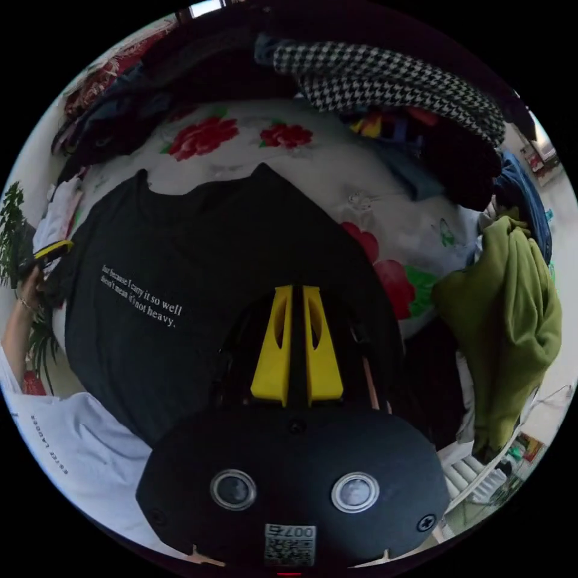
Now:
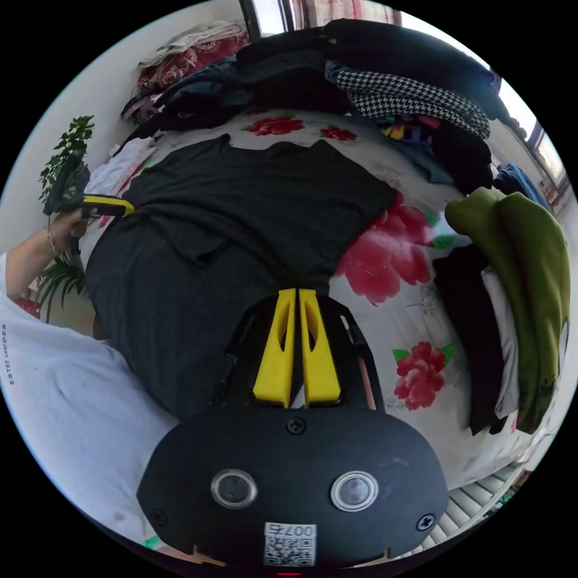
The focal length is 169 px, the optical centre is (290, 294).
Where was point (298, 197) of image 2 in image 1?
[240, 290]
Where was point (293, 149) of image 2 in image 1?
[223, 189]
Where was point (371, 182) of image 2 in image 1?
[335, 238]
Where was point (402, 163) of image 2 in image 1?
[377, 174]
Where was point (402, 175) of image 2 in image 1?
[377, 200]
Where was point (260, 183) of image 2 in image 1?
[191, 268]
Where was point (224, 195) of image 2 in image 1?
[157, 290]
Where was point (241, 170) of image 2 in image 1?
[165, 240]
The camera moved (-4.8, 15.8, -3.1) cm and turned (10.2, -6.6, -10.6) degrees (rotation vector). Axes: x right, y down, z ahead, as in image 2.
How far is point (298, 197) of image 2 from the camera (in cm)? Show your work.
Same point in image 1: (240, 290)
Lens distortion: too large to triangulate
Depth: about 21.9 cm
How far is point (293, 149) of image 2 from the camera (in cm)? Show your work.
Same point in image 1: (223, 189)
Lens distortion: too large to triangulate
Depth: about 24.7 cm
